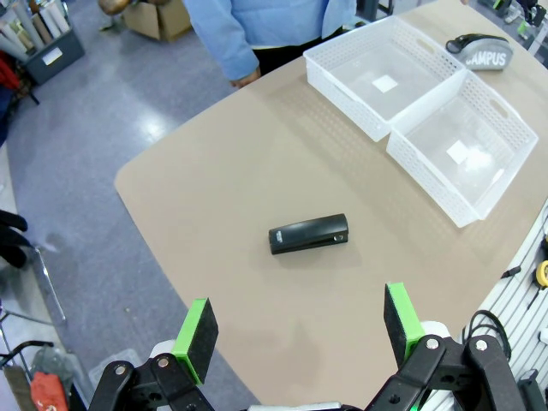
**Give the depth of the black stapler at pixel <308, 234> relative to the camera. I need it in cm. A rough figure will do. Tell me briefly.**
That's 43 centimeters.

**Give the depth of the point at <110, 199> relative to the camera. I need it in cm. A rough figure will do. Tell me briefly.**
That's 154 centimeters.

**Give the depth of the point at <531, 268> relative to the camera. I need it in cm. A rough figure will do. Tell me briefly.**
That's 57 centimeters.

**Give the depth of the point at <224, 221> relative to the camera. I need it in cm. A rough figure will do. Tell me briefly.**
That's 49 centimeters.

